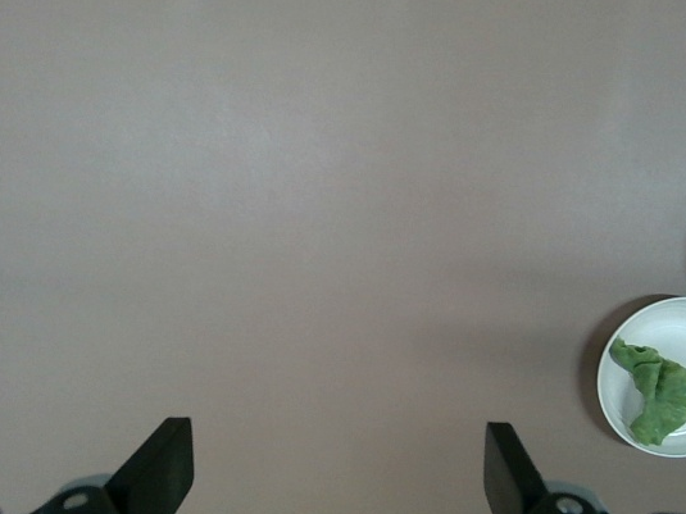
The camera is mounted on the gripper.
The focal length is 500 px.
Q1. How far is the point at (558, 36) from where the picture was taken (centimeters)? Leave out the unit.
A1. 55.8

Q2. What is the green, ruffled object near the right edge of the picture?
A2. It appears to be a lettuce leaf.

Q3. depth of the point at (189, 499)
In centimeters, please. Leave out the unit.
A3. 65.9

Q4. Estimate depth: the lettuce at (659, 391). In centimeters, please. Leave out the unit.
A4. 56.3

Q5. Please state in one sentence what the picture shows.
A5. The picture shows a leafy green item in a white round dish on a plain surface, with two black gripper fingers visible at the bottom.

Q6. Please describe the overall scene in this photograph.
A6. The photograph shows a mostly empty, plain greyish-beige surface. At the right edge, a white round dish holding a green leaf is partly in view. Two dark gripper fingers extend into the picture from the bottom edge.

